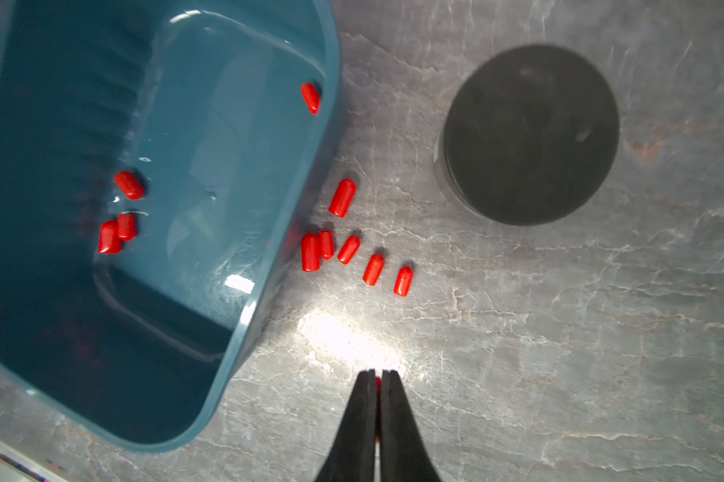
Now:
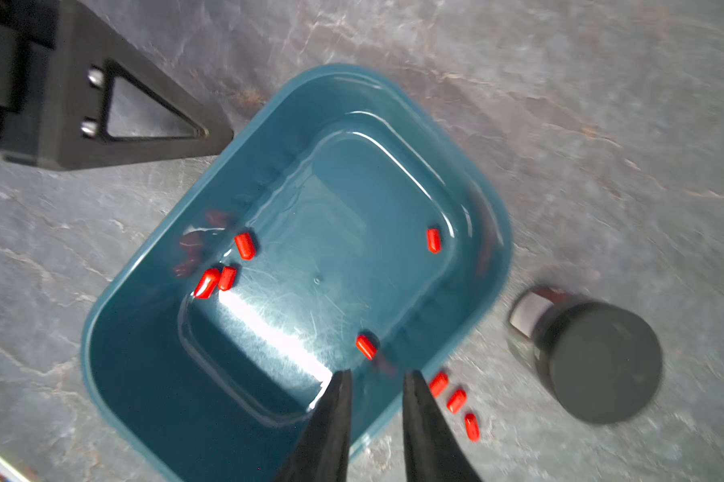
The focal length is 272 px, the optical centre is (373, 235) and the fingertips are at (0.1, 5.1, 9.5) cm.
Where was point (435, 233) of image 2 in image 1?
[310, 89]
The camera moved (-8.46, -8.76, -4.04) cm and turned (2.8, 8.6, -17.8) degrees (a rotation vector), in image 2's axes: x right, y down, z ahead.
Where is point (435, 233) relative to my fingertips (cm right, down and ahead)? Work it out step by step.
In image 1: (310, 89)
Lens distortion: small
Corrected for the turn = (310, 89) rotated by (-2.8, -8.6, 17.8) degrees = (315, 82)
Shift in y = 82 − 233 = -151 px
Pixels from centre = 82 − 235 = -153 px
Depth = (focal length × move down − pixels from centre × move ahead) / shift = (272 × (-8.76) − (-153) × (-4.04)) / (-151) = (-2382.72 − 618.12) / (-151) = -3000.84 / (-151) = 19.9 cm
Right of the camera = (x − centre x) × depth / focal length = (435 − 373) × 19.9 / 272 = 4.5 cm
Down from the camera = (y − centre y) × depth / focal length = (233 − 235) × 19.9 / 272 = -0.1 cm
Offset = (right, down, depth) − fingertips = (4.5, -0.1, 19.9) − (0.1, 5.1, 9.5) = (4.4, -5.2, 10.4) cm
If I closed now, would that point be between the fingertips? no
